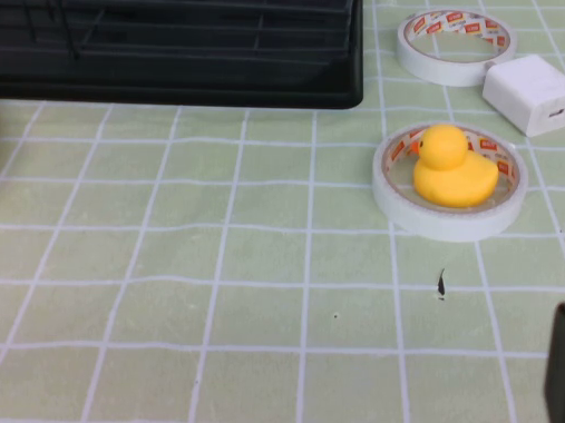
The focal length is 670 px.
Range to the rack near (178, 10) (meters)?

0.53 m

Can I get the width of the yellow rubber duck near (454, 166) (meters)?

0.05 m

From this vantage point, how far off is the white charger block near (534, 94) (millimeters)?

457 mm

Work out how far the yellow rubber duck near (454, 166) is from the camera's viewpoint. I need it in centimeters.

41 cm

